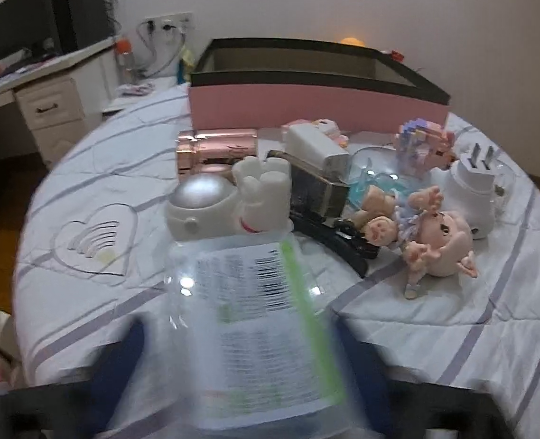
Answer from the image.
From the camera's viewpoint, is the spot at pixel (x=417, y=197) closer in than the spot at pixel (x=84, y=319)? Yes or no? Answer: no
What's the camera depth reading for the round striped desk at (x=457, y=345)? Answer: approximately 11.6 cm
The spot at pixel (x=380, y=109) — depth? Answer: approximately 26.0 cm
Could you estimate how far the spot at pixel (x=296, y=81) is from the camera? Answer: approximately 24.0 cm
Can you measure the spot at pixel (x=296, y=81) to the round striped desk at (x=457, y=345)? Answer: approximately 23.3 cm
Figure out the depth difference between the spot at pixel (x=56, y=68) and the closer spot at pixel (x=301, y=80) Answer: approximately 47.4 cm
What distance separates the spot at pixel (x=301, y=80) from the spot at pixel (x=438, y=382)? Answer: approximately 24.4 cm
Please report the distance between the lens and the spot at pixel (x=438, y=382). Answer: approximately 10.2 cm
